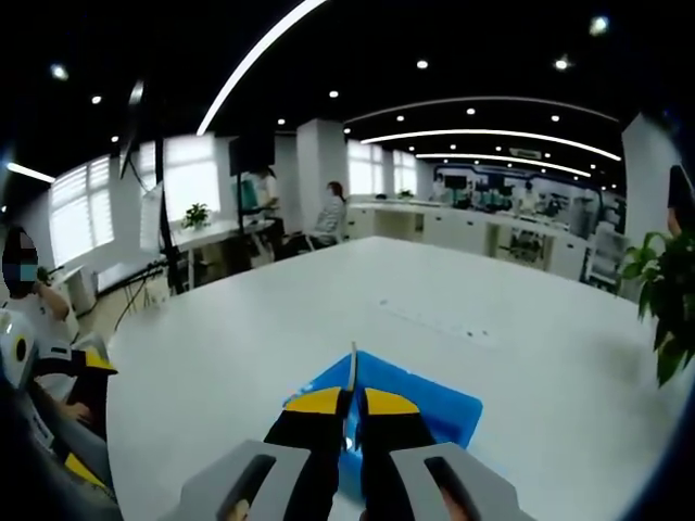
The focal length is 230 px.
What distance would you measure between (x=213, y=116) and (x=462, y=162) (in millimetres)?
5725

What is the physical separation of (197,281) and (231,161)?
120.0cm

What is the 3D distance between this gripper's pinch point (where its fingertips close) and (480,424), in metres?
0.20

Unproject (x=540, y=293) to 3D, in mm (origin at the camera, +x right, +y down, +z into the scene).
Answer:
(531, 46, 482)

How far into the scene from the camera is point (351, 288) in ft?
1.89

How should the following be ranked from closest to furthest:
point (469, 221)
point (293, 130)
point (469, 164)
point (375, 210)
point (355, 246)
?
point (355, 246) → point (469, 221) → point (375, 210) → point (293, 130) → point (469, 164)

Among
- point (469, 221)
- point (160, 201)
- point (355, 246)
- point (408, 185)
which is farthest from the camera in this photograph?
point (408, 185)

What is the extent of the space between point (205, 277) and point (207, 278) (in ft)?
0.17

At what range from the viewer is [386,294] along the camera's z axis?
1.770 feet

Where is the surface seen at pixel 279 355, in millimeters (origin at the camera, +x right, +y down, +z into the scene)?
(-115, 126, 342)

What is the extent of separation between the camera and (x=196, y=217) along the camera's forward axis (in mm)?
2560

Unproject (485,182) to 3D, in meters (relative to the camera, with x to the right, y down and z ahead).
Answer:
(3.376, -2.369, 4.682)

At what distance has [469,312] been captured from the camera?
43.9cm

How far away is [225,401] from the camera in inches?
9.57

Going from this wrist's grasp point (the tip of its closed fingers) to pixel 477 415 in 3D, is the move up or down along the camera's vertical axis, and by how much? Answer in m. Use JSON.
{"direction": "down", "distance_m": 0.070}

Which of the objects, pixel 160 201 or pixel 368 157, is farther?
pixel 368 157

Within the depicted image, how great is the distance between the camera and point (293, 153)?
15.056 ft

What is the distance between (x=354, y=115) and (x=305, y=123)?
3.197 feet

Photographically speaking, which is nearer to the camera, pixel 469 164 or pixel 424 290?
pixel 424 290

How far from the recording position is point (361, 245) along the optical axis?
3.233 feet

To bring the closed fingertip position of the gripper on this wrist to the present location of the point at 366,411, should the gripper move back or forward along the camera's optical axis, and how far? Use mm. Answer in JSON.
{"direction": "back", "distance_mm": 43}

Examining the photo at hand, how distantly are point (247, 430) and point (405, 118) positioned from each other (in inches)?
207.14

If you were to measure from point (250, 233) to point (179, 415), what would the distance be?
220.9 centimetres

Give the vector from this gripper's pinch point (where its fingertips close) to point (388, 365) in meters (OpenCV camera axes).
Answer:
(0.038, 0.039, 0.122)

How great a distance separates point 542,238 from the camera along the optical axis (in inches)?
124.10

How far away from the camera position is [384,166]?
18.682 ft

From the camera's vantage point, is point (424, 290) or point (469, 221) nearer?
point (424, 290)
